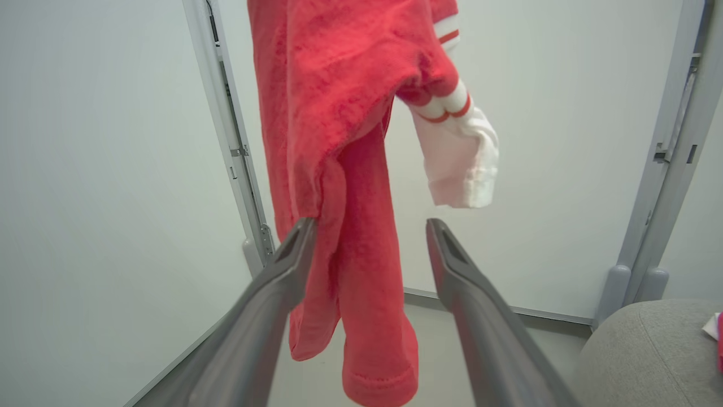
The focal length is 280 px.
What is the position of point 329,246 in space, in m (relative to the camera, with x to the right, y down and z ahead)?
(-0.014, 0.020, 0.127)

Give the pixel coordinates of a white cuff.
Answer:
[457, 153]

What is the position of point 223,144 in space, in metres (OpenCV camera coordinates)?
(-0.356, -0.149, 0.721)

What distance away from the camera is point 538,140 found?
567mm

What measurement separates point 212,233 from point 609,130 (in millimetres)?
912

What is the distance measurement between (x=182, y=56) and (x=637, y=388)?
0.937m

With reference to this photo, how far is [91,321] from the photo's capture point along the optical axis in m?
0.483

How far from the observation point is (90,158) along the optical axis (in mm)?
466

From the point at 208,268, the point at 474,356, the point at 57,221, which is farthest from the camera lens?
the point at 208,268

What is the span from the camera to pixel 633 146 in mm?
509

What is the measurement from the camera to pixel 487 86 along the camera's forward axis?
1.857 feet

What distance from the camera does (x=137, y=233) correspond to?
0.549 metres

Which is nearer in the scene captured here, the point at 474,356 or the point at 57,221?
the point at 474,356

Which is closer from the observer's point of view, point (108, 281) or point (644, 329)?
point (644, 329)

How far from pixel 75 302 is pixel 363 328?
60.6 centimetres

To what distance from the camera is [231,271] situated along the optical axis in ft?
2.560

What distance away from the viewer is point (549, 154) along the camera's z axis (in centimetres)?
56.8

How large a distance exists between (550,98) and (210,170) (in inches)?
30.55
